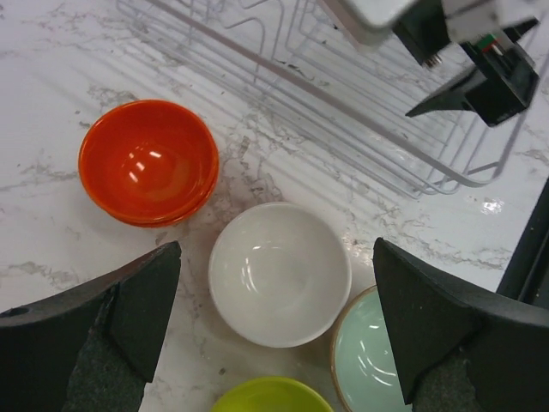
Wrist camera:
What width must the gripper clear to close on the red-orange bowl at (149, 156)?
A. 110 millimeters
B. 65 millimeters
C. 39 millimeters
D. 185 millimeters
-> A.
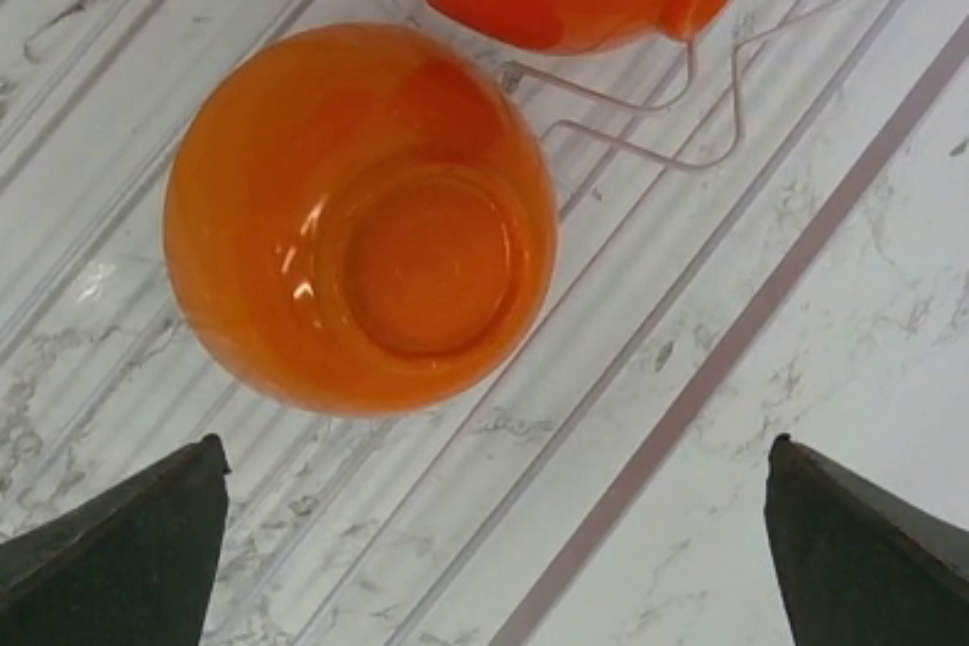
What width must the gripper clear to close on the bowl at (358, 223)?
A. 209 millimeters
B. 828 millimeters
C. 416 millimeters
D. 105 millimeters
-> D.
